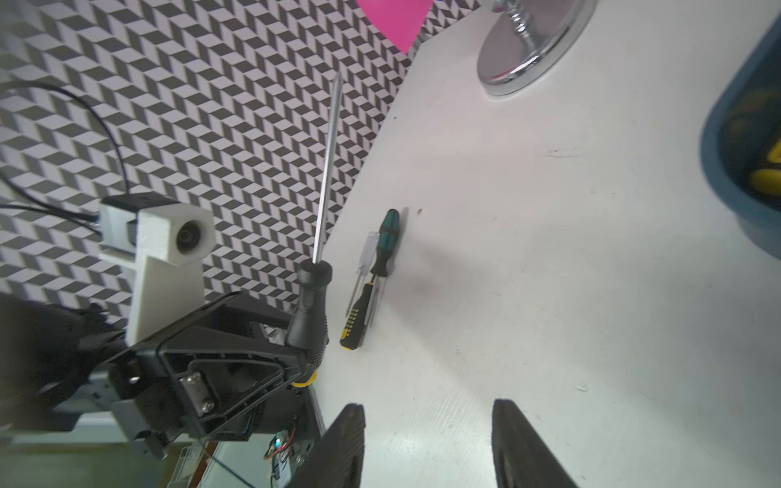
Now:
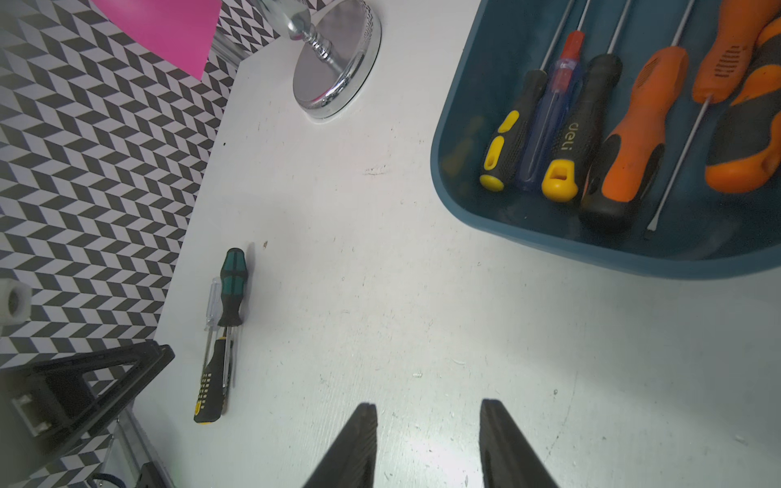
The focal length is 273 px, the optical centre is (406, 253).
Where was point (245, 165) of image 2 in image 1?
[411, 138]
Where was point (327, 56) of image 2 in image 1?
[524, 30]
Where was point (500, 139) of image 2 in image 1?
out of view
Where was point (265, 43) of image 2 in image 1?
[447, 25]
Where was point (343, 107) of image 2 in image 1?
[526, 85]
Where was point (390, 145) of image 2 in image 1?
[588, 126]
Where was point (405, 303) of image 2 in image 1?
[578, 305]
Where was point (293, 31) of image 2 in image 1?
[499, 2]
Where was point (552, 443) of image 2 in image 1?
out of view
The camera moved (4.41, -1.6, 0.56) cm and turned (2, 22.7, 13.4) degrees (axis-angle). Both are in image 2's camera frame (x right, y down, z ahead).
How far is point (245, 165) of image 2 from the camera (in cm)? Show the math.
In image 1: (411, 138)
Lens distortion: small, but non-square pixels can throw off triangulation
Estimated depth ≈ 45.9 cm
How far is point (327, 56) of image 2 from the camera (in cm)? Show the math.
In image 1: (524, 30)
Lens distortion: small, but non-square pixels can throw off triangulation
Estimated depth ≈ 34.1 cm
